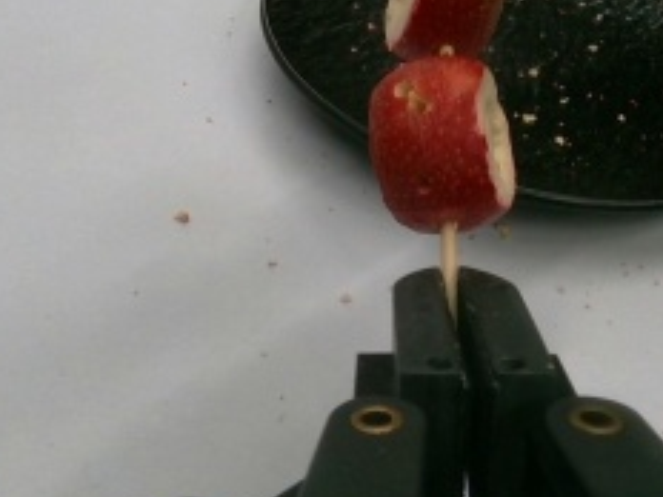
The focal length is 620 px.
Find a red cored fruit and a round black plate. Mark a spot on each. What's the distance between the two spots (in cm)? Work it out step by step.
Red cored fruit: at (438, 121), depth ≈ 8.4 cm
Round black plate: at (655, 92), depth ≈ 23.6 cm
Gap in the image plane ≈ 10.9 cm
Depth gap = 23.6 - 8.4 = 15.2 cm
Total distance = √(gap in the image plane² + depth gap²) = √(10.9² + 15.2²) = 18.7 cm
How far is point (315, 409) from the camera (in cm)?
15.0
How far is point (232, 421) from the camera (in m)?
0.146
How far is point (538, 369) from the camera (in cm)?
7.6
